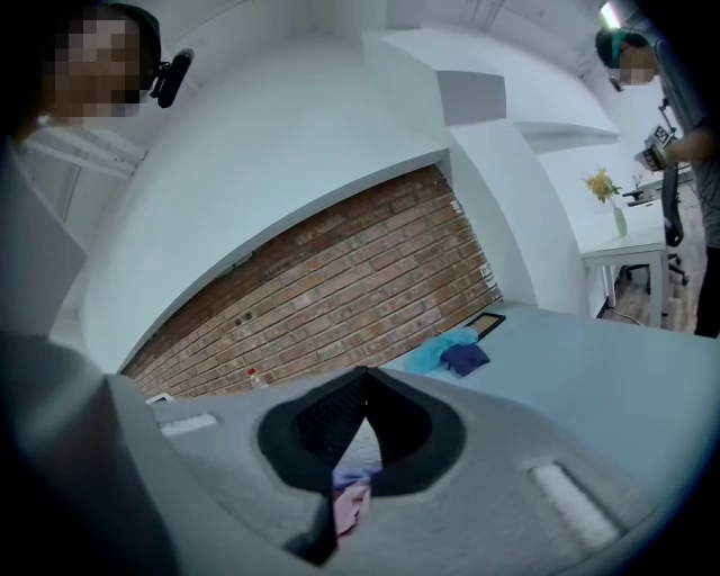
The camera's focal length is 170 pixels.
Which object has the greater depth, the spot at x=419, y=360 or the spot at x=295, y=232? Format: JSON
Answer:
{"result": "spot at x=295, y=232"}
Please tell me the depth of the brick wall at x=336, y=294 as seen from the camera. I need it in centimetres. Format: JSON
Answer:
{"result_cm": 67.4}
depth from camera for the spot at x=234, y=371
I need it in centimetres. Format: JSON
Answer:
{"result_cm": 68.1}
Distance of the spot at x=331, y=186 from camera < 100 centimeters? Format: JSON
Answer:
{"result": true}
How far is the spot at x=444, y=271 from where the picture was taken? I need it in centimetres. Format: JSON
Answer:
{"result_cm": 66.7}
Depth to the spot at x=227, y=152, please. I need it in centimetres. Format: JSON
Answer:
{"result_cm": 54.2}
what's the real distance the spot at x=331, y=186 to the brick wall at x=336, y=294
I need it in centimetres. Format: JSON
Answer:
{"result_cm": 40.3}
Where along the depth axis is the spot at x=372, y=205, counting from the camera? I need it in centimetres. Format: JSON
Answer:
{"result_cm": 67.0}
